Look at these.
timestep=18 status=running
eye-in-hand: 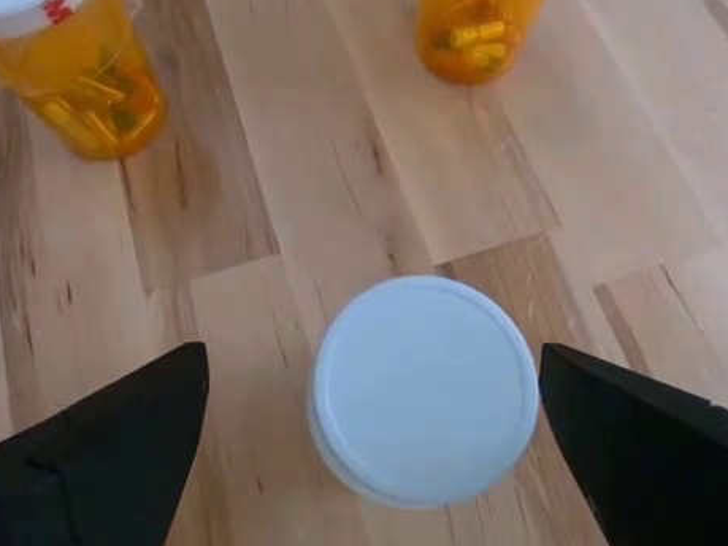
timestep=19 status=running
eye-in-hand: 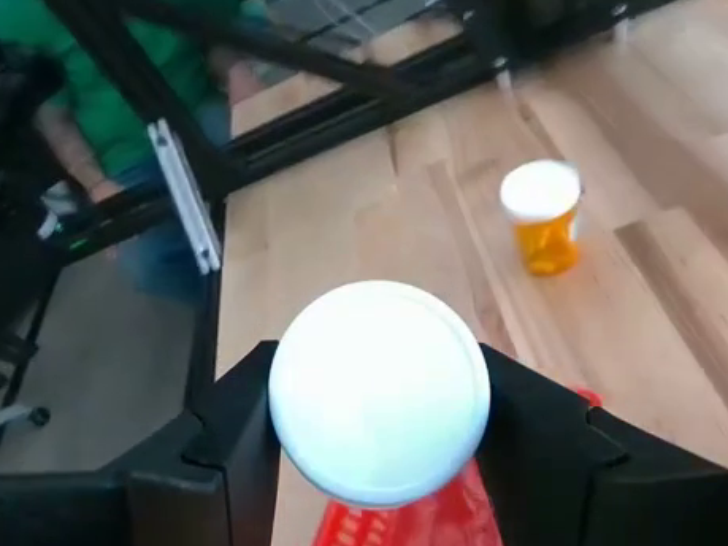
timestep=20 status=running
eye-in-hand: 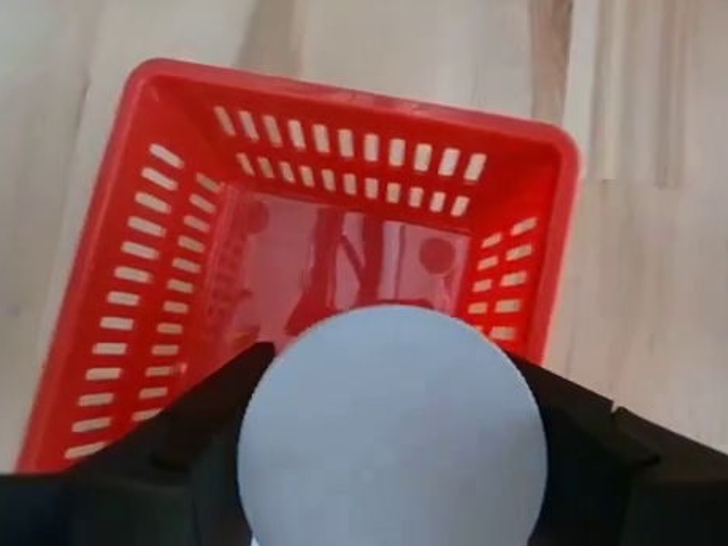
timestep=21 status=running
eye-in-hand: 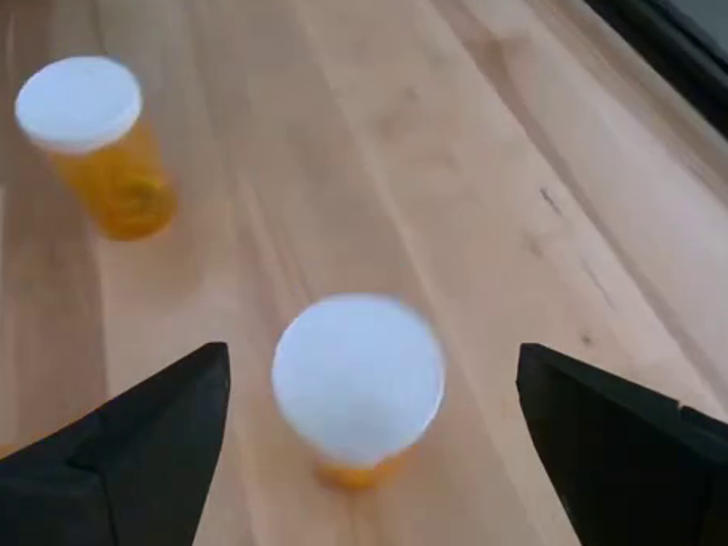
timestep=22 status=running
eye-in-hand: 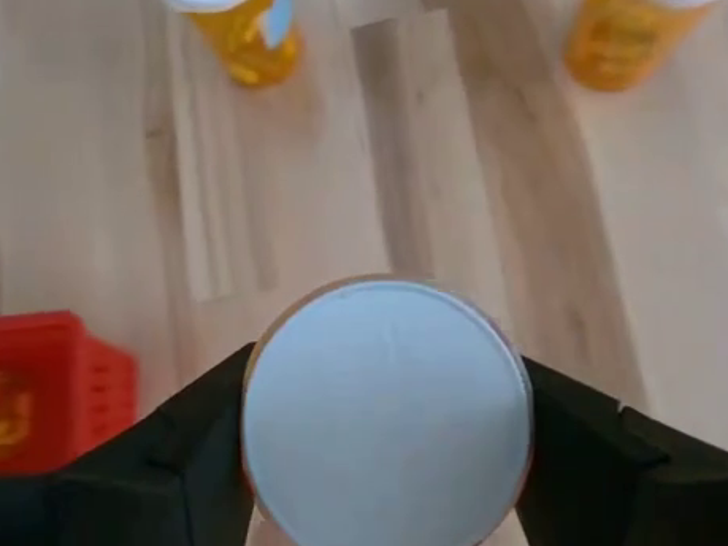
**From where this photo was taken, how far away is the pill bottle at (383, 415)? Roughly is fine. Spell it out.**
Seventy-nine millimetres

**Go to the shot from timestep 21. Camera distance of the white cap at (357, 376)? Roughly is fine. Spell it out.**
One hundred thirty-two millimetres

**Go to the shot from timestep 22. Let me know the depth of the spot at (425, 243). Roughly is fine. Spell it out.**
Two hundred sixteen millimetres

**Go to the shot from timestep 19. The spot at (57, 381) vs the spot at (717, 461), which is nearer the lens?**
The spot at (717, 461)

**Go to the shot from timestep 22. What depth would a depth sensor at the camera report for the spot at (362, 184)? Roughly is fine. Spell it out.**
Two hundred twenty-three millimetres

